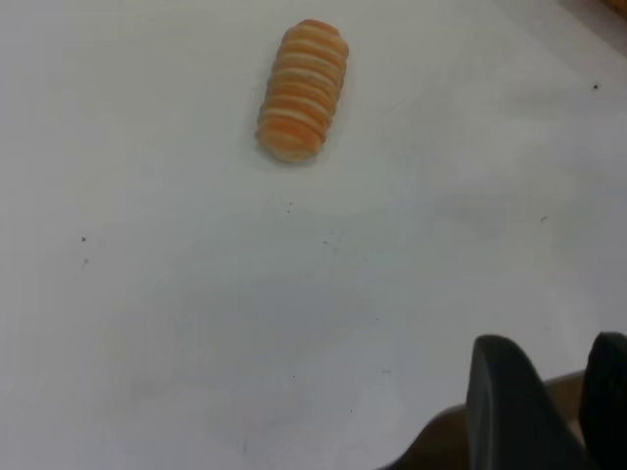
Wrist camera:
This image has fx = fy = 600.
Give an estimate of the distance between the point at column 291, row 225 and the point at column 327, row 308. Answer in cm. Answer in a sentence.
The Euclidean distance from the point at column 291, row 225 to the point at column 327, row 308 measures 7.8 cm.
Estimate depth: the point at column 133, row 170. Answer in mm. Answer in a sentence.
From the lens, the point at column 133, row 170 is about 508 mm away.
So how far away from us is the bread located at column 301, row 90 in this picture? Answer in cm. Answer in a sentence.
The bread located at column 301, row 90 appears at a camera distance of 49.9 cm.
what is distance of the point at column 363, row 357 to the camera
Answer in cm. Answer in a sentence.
In this image, the depth of the point at column 363, row 357 is roughly 43.4 cm.
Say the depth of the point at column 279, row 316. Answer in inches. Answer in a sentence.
Looking through the camera, the point at column 279, row 316 is about 17.6 in away.
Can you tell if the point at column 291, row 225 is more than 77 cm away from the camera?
no
